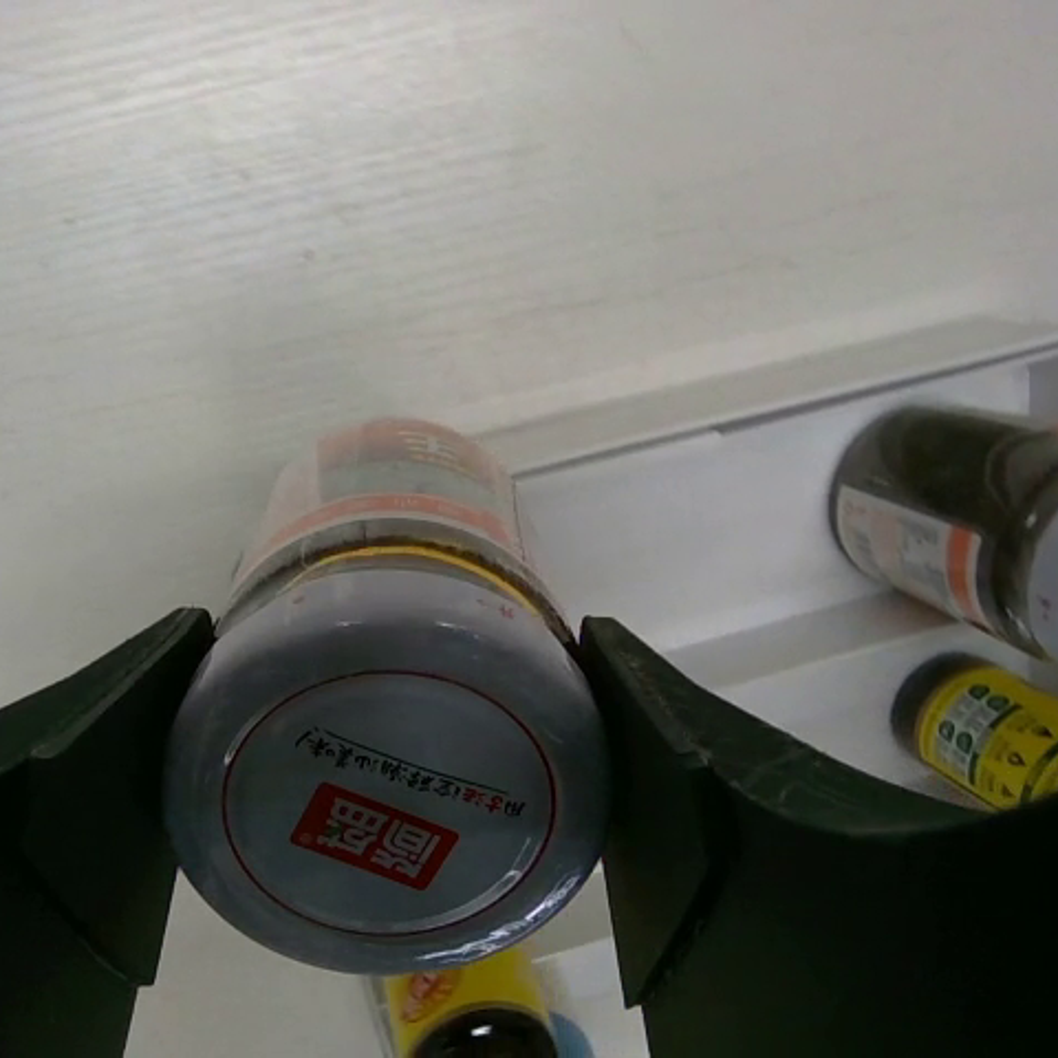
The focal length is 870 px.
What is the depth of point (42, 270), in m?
0.241
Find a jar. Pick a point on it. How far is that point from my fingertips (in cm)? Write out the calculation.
Where the fingertips would meet: at (395, 634), depth ≈ 14.9 cm
Jar: at (1008, 519), depth ≈ 21.6 cm
Forward = object depth - fingertip depth = 21.6 - 14.9 = 6.7 cm
Right of the fingertips ≈ 15.2 cm
Down from the fingertips ≈ -2.1 cm
Straight-line distance = sqrt(forward^2 + right^2 + down^2) = sqrt(6.7^2 + 15.2^2 + (-2.1)^2) = 16.7 cm
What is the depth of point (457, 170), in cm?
24.8
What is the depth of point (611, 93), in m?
0.248
